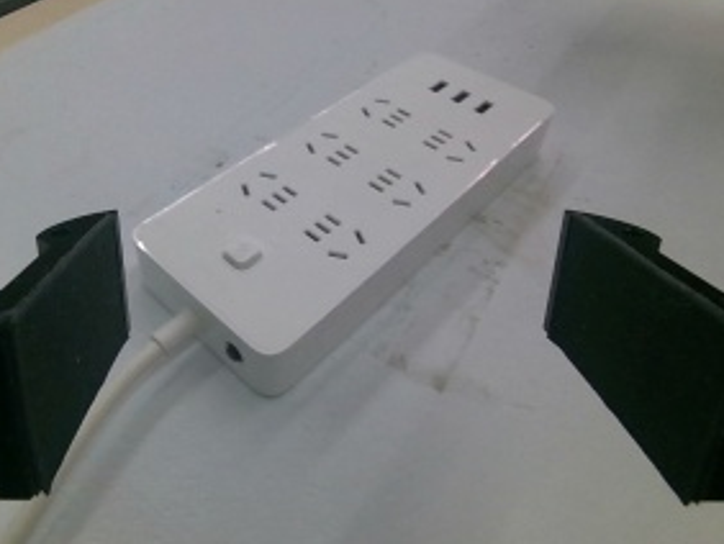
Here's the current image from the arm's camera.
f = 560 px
[request] Does the power strip at x=288, y=245 measure wider than 50 mm across?
[reply] yes
[request] Tell me the distance from the viewpoint to the power strip at x=288, y=245. Measure in mm.
[reply] 225 mm
